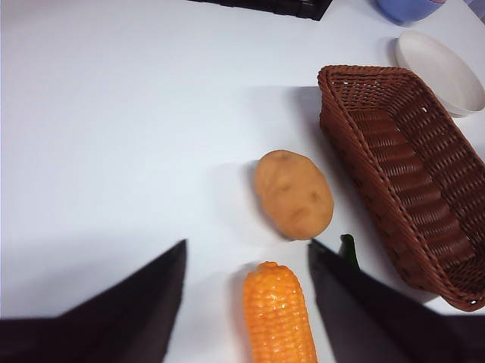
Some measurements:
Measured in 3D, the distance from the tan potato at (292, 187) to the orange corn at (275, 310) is 0.106 m.
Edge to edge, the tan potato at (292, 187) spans 0.065 m.
